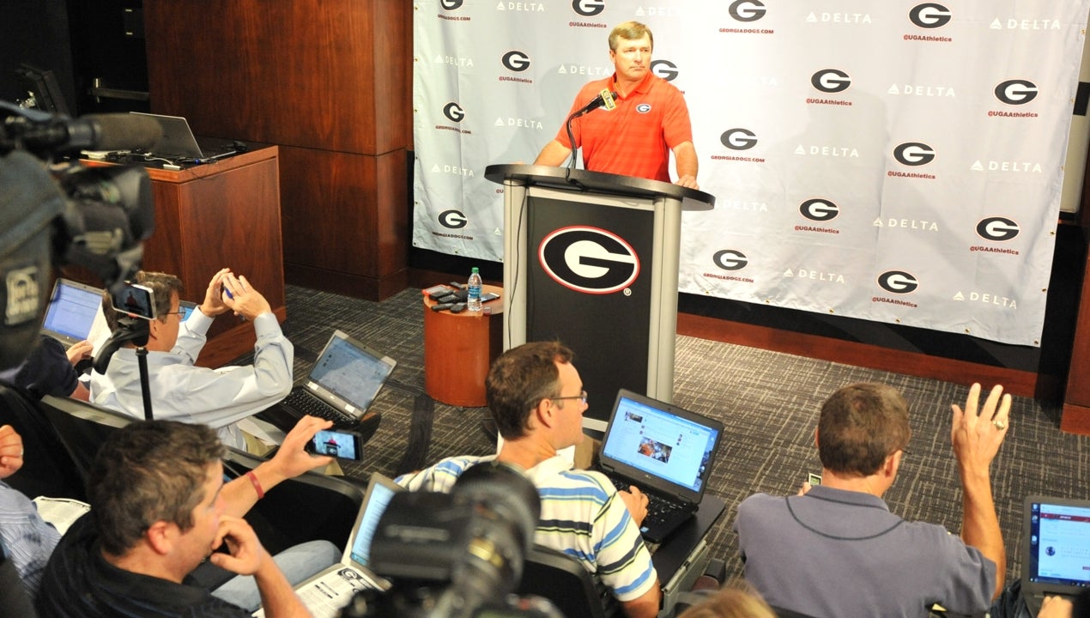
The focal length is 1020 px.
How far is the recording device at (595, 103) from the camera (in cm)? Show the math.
Opposite edges: (615, 92), (566, 167)
Real span across the view ≈ 33.1 cm
Span in the image = √((615 − 566)² + (167 − 92)²) = 90 px
Distance = focal length × real span / span in the image = 1020 × 33.1 / 90 = 375.1 cm
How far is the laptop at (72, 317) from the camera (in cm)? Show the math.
Opposite edges: (66, 279), (66, 346)
Real span across the view ≈ 25.3 cm
Span in the image = 346 − 279 = 67 px
Distance = focal length × real span / span in the image = 1020 × 25.3 / 67 = 385.2 cm
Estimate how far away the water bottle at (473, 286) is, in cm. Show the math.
Opposite edges: (475, 266), (474, 312)
Real span across the view ≈ 21.0 cm
Span in the image = √((475 − 474)² + (312 − 266)²) = 46 px
Distance = focal length × real span / span in the image = 1020 × 21.0 / 46 = 465.7 cm
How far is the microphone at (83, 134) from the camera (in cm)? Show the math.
Opposite edges: (9, 138), (162, 135)
Real span across the view ≈ 19.0 cm
Span in the image = √((162 − 9)² + (138 − 135)²) = 153 px
Distance = focal length × real span / span in the image = 1020 × 19.0 / 153 = 126.7 cm
